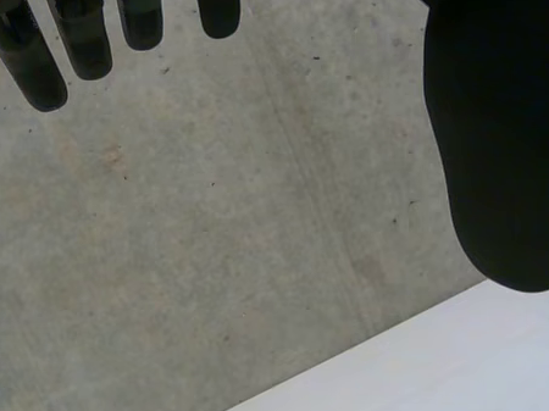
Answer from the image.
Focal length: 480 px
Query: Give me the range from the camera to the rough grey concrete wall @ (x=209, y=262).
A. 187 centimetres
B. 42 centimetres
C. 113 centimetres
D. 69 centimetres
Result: D
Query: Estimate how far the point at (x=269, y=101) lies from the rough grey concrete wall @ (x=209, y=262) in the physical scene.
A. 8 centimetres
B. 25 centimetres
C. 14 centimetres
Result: B
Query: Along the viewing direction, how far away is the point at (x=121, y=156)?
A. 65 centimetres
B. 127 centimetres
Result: A
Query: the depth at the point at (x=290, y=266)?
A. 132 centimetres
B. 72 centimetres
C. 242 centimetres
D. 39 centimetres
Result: B
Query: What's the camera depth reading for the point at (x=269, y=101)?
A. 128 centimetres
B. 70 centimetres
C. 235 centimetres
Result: B
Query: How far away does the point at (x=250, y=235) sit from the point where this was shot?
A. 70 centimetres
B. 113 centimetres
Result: A
